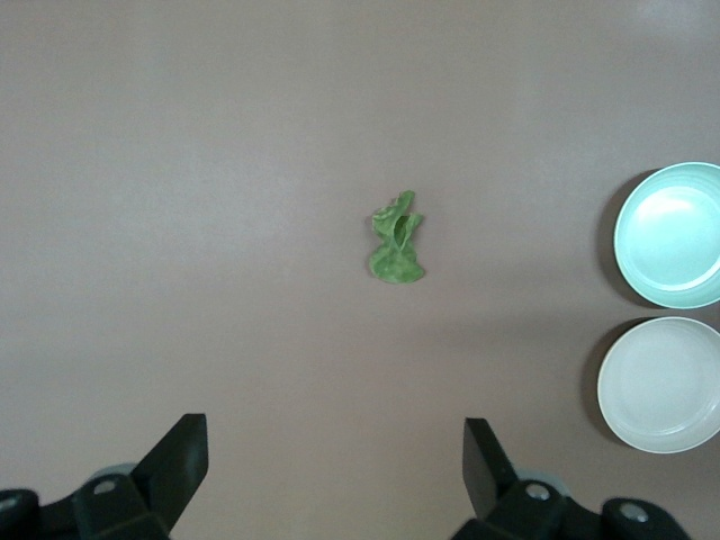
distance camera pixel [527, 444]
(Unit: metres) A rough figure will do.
0.64 m
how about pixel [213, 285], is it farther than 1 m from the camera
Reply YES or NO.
NO
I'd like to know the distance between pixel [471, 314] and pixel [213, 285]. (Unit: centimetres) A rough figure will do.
37 cm
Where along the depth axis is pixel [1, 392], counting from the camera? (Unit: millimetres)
642 mm
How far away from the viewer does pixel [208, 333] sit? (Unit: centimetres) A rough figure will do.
63 cm
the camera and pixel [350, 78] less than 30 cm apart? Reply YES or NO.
NO
